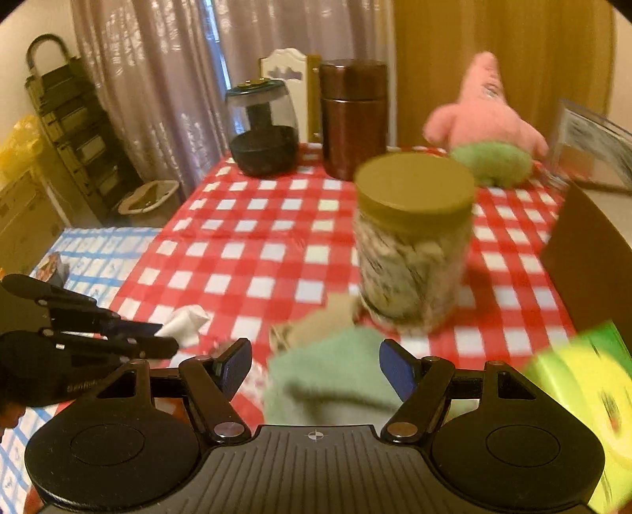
depth from camera for the surface at 393,142
Measure in centimetres.
54.2
depth from camera for the surface at 330,397
Measure in centimetres.
19.6
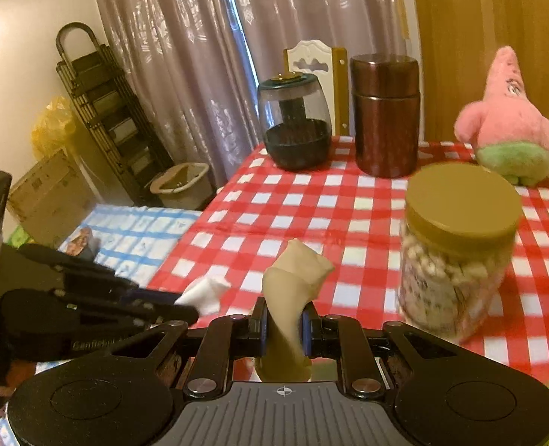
depth from camera for the surface at 217,221
Measure in centimetres.
42.5
depth from camera for the surface at 188,184
Measure in centimetres.
170.1
